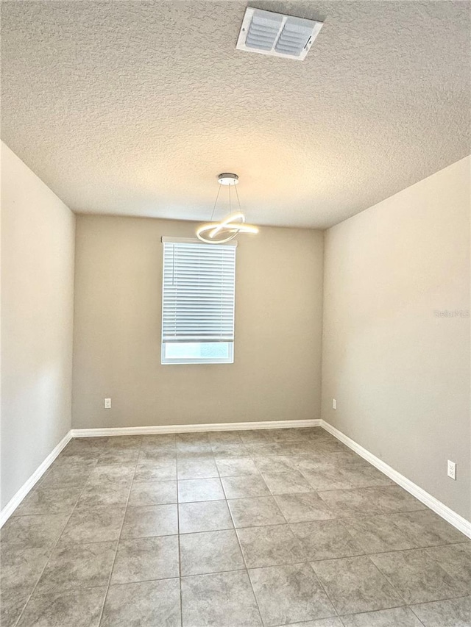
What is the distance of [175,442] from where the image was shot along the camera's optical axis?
3.79 m

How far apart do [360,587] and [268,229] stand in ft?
11.8

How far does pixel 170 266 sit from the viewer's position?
4094 millimetres

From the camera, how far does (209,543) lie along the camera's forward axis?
211cm

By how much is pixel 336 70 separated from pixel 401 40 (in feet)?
0.88

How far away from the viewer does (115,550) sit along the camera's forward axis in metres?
2.03

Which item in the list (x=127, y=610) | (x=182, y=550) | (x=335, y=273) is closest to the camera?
(x=127, y=610)

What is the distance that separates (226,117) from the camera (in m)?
1.89

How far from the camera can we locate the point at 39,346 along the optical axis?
114 inches

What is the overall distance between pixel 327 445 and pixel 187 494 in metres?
1.78

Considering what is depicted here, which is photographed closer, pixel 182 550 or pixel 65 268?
pixel 182 550

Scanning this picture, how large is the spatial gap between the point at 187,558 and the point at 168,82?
8.43ft

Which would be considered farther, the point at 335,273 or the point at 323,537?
the point at 335,273

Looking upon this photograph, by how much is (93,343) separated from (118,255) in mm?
1077

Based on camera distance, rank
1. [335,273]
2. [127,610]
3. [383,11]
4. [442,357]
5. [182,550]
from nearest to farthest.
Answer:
[383,11] → [127,610] → [182,550] → [442,357] → [335,273]

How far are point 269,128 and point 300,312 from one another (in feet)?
8.96

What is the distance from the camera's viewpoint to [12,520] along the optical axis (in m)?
2.30

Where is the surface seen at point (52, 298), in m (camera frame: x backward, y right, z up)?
(-3.19, -1.74, 0.15)

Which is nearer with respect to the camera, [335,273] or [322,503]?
[322,503]

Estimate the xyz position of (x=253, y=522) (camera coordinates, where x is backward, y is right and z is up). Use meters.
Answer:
(-2.33, 0.13, -1.46)

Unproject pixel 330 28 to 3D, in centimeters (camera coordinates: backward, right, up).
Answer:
(-129, 37, 110)

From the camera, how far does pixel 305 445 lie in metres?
3.75

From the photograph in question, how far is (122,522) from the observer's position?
2.30 meters
